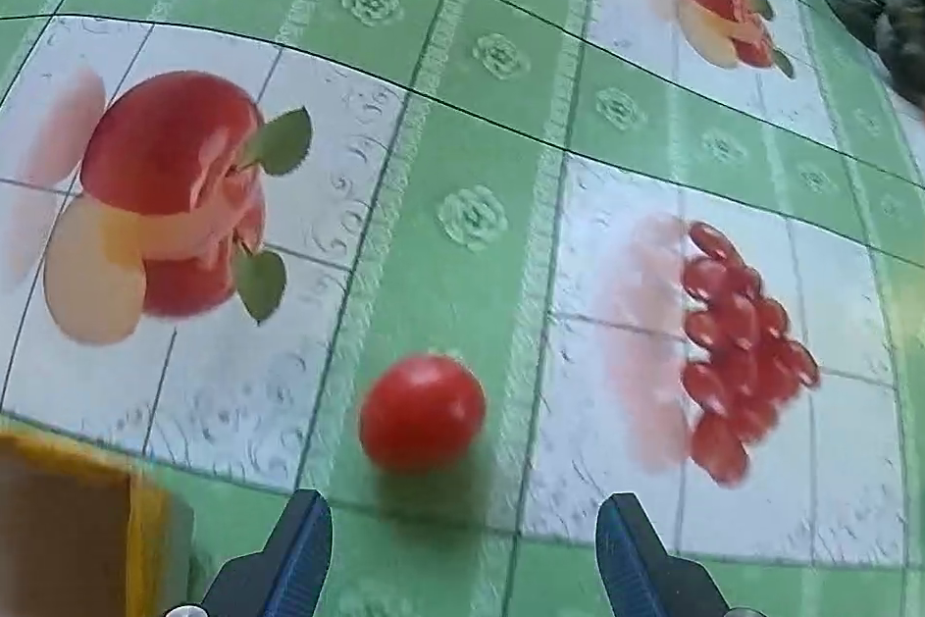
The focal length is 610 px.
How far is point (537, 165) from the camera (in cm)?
20.3
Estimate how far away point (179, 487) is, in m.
0.151
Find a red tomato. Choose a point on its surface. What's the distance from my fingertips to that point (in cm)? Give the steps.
Where the fingertips would meet: pixel (460, 521), depth ~ 13.1 cm
Red tomato: pixel (421, 411), depth ~ 14.3 cm
Ahead = object depth - fingertip depth = 14.3 - 13.1 = 1.2 cm
Right of the fingertips ~ -0.9 cm
Down from the fingertips ~ -2.3 cm
Distance = sqrt(ahead**2 + right**2 + down**2) = sqrt(1.2**2 + (-0.9)**2 + (-2.3)**2) = 2.7 cm
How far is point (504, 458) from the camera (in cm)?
16.5
